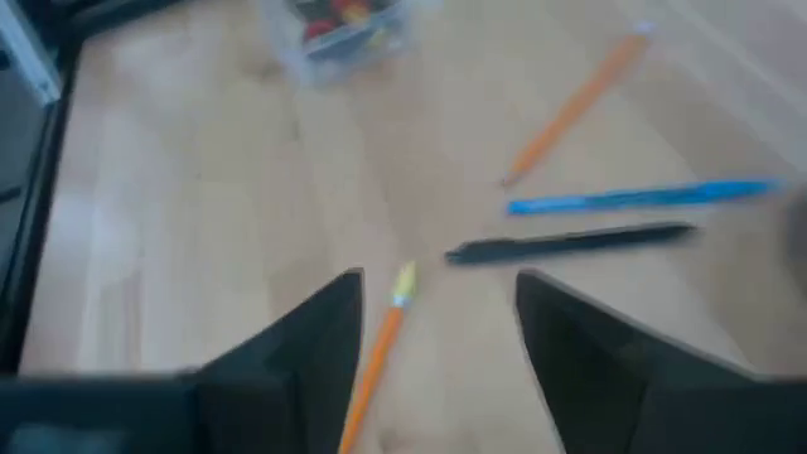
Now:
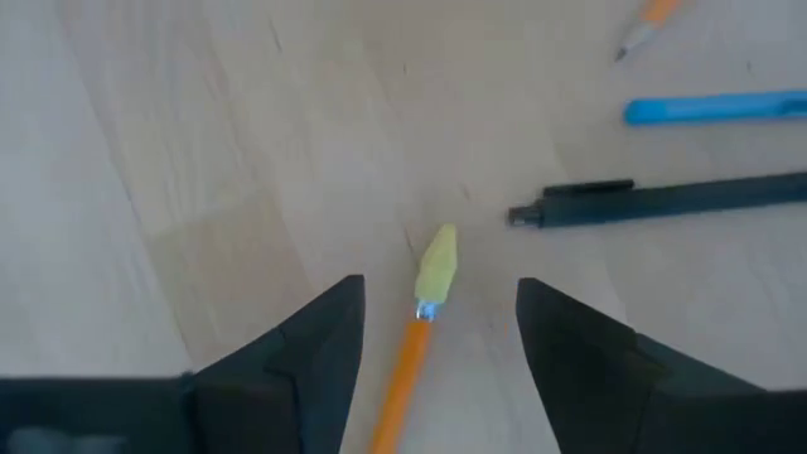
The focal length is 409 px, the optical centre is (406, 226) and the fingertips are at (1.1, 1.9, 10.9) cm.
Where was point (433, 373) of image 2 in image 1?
[401, 338]
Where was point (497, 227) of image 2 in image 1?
[441, 264]
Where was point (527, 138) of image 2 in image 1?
[458, 222]
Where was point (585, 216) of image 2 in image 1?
[487, 255]
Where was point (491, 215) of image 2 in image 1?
[438, 258]
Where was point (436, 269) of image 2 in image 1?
[405, 279]
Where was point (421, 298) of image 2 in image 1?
[396, 294]
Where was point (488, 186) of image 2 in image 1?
[437, 245]
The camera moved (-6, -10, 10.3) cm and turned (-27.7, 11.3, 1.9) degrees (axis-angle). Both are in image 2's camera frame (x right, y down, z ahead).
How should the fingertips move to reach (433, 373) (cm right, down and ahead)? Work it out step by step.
Same point in image 1: (401, 338)
Lens distortion: small
Without the rotation = (401, 338) rotated by (27.7, -11.3, -1.9) degrees = (318, 137)
Disparity in y = 137 - 373 = -236 px
Pixels from centre = 137 - 226 = -89 px
Depth = (focal length * move down - pixels from centre * move ahead) / disparity = (409 * (-10) - (-89) * 10.3) / (-236) = (-4090 - (-916.7)) / (-236) = -3173.3 / (-236) = 13.4 cm
Right of the camera = (x - centre x) * depth / focal length = (433 - 406) * 13.4 / 409 = 0.9 cm
Down from the camera = (y - centre y) * depth / focal length = (373 - 226) * 13.4 / 409 = 4.8 cm
Offset = (right, down, depth) - fingertips = (0.9, 4.8, 13.4) - (1.1, 1.9, 10.9) = (-0.2, 2.9, 2.5) cm
Is that point where the fingertips would close? no
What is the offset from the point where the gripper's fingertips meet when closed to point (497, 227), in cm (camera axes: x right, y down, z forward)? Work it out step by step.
Same point in image 1: (441, 264)
Lens distortion: small
Without the rotation = (441, 264) rotated by (27.7, -11.3, -1.9) degrees = (356, 57)
Disparity in y = 57 - 227 = -170 px
Pixels from centre = 57 - 226 = -169 px
Depth = (focal length * move down - pixels from centre * move ahead) / disparity = (409 * (-10) - (-169) * 10.3) / (-170) = (-4090 - (-1740.7)) / (-170) = -2349.3 / (-170) = 13.8 cm
Right of the camera = (x - centre x) * depth / focal length = (497 - 406) * 13.8 / 409 = 3.1 cm
Down from the camera = (y - centre y) * depth / focal length = (227 - 226) * 13.8 / 409 = 0.0 cm
Offset = (right, down, depth) - fingertips = (3.1, 0.0, 13.8) - (1.1, 1.9, 10.9) = (2.0, -1.9, 2.9) cm
Is that point where the fingertips would close? no
